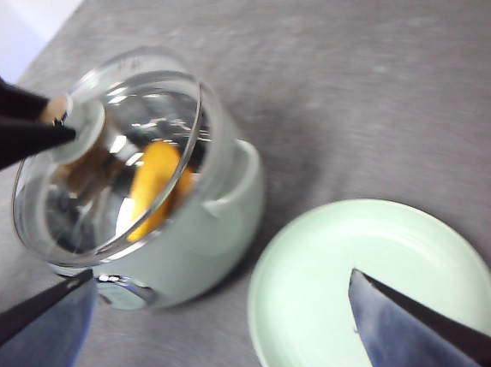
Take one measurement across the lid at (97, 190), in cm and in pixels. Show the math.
True size ~ 24.4 cm
Edges: (50, 261), (183, 63)
Size in the image = sqrt((183 - 50)**2 + (261 - 63)**2) = 239 px
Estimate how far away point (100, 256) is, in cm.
33.3
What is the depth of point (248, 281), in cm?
41.6
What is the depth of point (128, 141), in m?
0.483
